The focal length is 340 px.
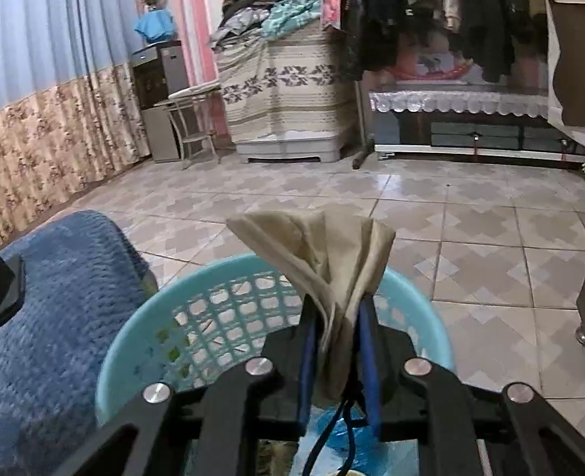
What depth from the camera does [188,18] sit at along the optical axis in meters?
2.334

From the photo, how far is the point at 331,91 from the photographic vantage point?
69.82 inches

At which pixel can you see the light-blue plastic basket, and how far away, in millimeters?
(127, 348), 240 millimeters

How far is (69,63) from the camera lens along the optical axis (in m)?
2.037

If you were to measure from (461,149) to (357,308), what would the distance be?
185.4 cm

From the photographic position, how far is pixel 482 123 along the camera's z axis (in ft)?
5.036

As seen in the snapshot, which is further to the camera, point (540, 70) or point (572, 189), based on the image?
point (540, 70)

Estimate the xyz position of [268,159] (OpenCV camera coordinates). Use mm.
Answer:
(-159, -509, 2153)

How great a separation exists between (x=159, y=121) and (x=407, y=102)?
2.051 metres

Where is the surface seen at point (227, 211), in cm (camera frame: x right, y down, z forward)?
(-32.2, -12.7, 165.4)

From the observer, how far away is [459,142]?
5.390 feet

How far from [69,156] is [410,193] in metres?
2.594

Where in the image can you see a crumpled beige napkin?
(330, 271)

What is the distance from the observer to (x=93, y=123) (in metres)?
2.404

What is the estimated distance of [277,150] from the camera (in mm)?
2081

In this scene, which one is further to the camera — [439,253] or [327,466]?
[439,253]

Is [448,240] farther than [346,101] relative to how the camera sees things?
No

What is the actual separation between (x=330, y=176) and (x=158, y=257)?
0.995m

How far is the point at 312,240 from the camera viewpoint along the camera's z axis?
0.119 metres
